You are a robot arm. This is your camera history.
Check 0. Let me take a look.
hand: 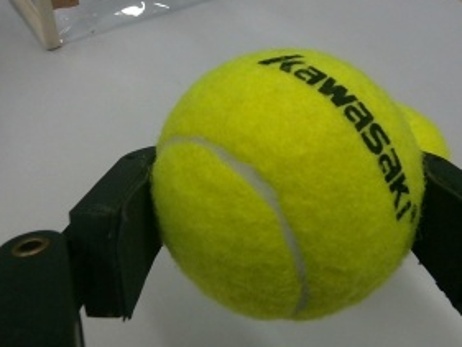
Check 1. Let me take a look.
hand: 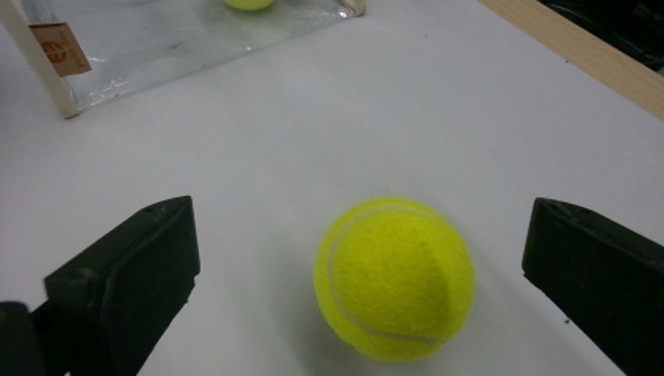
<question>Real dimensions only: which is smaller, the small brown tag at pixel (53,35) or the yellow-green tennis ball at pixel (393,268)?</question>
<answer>the small brown tag</answer>
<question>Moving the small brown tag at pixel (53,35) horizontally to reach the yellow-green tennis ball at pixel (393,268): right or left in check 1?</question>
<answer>right</answer>
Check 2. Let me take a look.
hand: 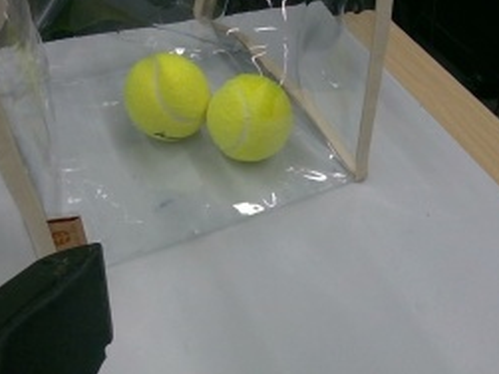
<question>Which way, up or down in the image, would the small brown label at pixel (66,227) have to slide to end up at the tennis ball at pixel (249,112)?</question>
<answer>up</answer>
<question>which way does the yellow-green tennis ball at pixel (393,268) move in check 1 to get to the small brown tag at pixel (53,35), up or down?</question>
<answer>up</answer>
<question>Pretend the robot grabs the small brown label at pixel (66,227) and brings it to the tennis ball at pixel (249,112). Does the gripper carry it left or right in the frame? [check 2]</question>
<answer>right</answer>
